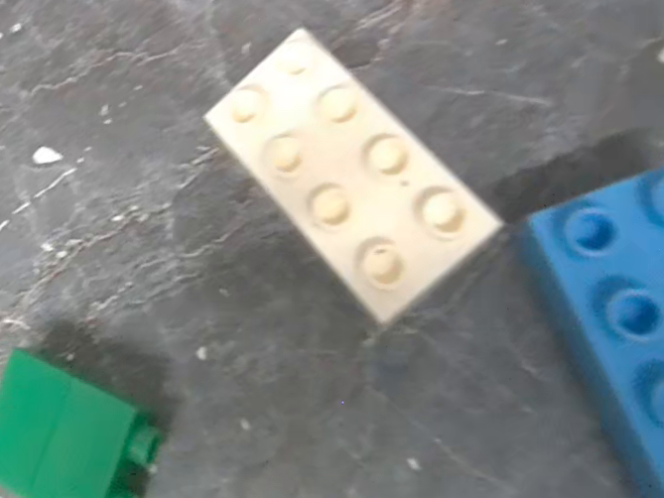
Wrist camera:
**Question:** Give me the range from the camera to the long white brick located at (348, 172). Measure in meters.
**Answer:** 0.161 m.

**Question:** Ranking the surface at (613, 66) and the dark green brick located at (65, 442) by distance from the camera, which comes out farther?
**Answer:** The surface at (613, 66).

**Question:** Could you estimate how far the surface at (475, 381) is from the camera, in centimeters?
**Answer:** 17.1 cm.

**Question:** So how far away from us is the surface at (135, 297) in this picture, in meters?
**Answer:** 0.179 m.

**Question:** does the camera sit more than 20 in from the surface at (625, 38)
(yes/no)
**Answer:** No.

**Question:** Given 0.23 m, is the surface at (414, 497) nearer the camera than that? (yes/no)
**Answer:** Yes.

